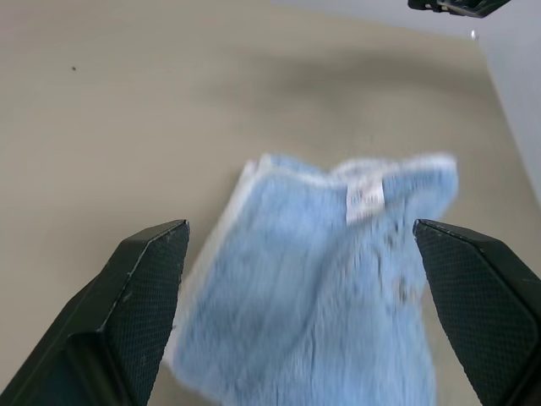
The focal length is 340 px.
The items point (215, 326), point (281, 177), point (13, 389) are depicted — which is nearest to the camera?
point (13, 389)

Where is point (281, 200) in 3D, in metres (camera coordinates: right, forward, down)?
(0.007, 0.216, -0.003)

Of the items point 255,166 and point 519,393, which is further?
point 255,166

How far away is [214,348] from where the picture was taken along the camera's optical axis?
0.153 m

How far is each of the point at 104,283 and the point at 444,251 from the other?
0.081 metres

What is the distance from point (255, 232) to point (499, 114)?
1.018 feet

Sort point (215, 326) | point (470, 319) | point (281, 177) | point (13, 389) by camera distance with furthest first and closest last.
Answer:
point (281, 177) → point (215, 326) → point (470, 319) → point (13, 389)

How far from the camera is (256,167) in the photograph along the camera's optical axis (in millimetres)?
235

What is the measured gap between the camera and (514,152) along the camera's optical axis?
29.5 cm

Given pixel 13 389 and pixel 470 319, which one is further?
pixel 470 319

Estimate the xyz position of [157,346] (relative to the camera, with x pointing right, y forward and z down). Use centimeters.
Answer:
(-2.6, 7.7, 3.3)

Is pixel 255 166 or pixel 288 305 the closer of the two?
pixel 288 305

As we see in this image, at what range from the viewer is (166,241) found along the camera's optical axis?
85mm

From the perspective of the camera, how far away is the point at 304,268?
184 mm

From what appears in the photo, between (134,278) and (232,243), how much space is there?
0.126 meters

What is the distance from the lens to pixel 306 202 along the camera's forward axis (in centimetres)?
21.5

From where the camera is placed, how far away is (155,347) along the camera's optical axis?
2.97 inches

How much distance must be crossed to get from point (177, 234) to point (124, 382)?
0.135 feet

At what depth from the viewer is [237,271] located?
0.587 feet

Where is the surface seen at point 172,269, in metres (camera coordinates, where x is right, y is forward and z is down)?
(-0.026, 0.089, 0.017)

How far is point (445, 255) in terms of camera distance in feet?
0.281

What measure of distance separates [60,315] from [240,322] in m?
0.110

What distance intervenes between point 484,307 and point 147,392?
74 mm
